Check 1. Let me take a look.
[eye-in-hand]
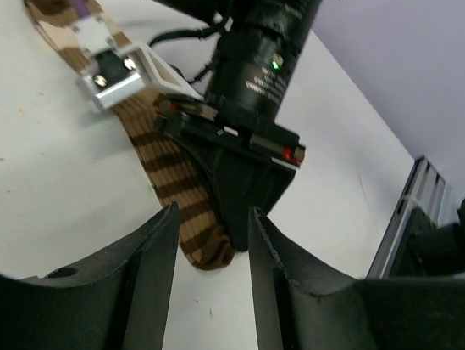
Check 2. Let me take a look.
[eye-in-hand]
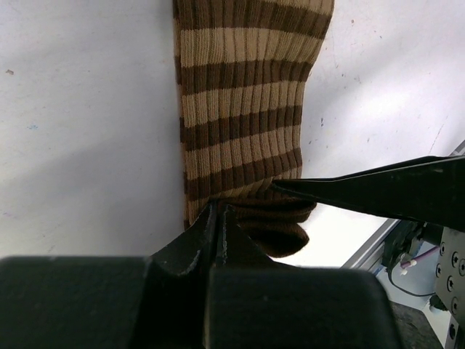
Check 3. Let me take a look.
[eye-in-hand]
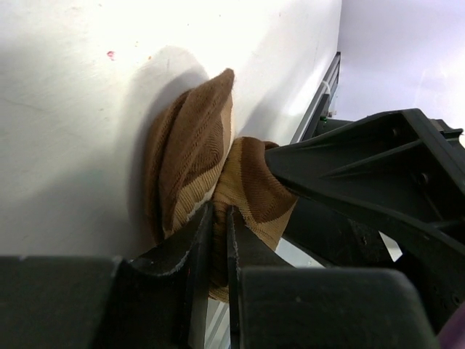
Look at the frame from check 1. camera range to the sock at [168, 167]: 28.0 centimeters
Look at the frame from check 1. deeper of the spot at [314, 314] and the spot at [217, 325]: the spot at [217, 325]
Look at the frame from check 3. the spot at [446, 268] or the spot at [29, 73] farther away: the spot at [446, 268]
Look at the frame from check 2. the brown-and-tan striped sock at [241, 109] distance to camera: 13.8 centimeters
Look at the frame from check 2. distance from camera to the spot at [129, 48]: 10.2 centimeters
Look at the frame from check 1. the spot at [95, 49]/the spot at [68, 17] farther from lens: the spot at [68, 17]
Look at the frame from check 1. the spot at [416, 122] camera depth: 65.1 centimeters
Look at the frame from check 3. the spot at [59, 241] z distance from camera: 8.0 centimeters
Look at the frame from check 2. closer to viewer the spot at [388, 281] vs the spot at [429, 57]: the spot at [429, 57]
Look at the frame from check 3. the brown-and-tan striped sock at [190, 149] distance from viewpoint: 10.8 centimeters
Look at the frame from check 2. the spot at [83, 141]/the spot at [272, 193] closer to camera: the spot at [83, 141]
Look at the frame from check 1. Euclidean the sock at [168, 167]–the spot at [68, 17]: 16.5 centimeters
